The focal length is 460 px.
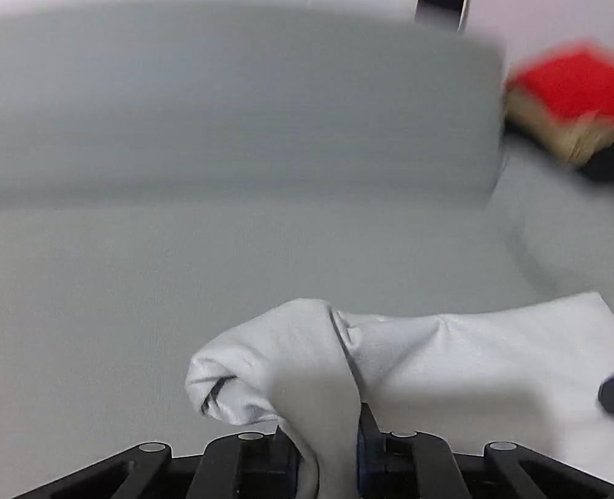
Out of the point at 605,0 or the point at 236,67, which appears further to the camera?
the point at 605,0

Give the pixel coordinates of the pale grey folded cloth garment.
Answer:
(483, 365)

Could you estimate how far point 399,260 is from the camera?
0.469m

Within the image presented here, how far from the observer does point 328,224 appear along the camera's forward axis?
517 millimetres

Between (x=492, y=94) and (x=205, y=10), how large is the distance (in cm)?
41.7

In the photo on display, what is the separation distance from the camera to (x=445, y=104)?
23.99 inches

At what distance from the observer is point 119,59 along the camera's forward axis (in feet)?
1.708

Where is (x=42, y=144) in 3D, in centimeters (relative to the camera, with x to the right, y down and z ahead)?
(-34.0, -14.4, 51.9)

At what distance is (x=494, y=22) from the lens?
0.676m

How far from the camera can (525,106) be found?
602 millimetres

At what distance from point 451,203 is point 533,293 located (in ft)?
0.681

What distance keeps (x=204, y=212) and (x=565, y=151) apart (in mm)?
472

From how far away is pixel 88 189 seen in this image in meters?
0.536

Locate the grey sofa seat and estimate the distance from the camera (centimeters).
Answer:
[85,316], 33.9 centimeters

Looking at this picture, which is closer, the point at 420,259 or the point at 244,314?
the point at 244,314

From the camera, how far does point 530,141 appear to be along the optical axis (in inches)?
23.66

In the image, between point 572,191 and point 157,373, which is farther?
point 572,191

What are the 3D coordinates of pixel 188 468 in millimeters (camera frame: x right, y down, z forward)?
(-26, 46, 88)

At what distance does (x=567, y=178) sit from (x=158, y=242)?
53.3 cm
